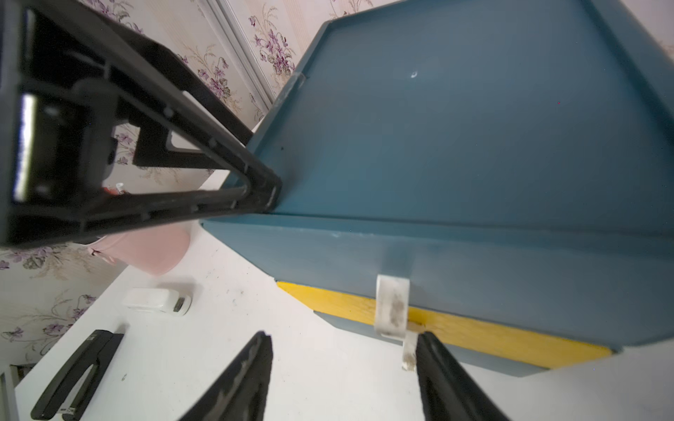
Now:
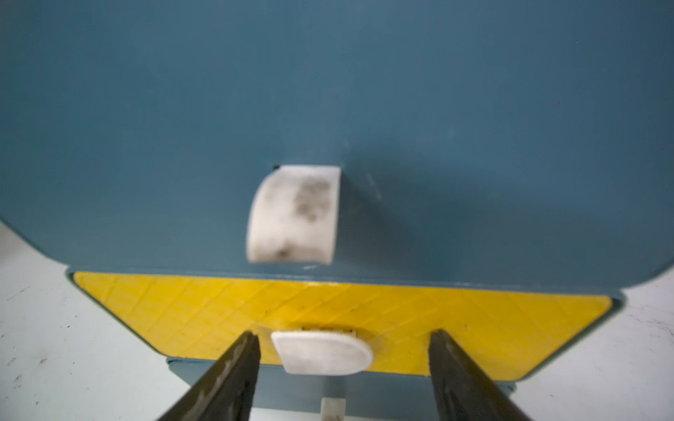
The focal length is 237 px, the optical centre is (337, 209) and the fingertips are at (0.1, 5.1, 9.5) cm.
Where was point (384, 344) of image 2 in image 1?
[441, 331]
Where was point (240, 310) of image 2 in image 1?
[354, 304]
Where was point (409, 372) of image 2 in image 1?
[458, 344]
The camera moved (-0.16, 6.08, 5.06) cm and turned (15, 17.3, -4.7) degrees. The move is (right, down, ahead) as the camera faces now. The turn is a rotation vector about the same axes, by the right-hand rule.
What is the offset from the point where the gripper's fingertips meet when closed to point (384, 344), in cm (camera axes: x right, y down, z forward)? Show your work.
Match in image 1: (441, 331)
Lens distortion: small, but non-square pixels can throw off triangulation
Estimated depth ≈ 9.7 cm
Right of the camera ≈ 1.9 cm
Down from the camera ≈ 5.2 cm
Offset = (right, down, depth) - fingertips = (1.9, 5.2, 9.7) - (0.1, 5.1, 9.5) = (1.8, 0.1, 0.2) cm
Between the fingers? yes
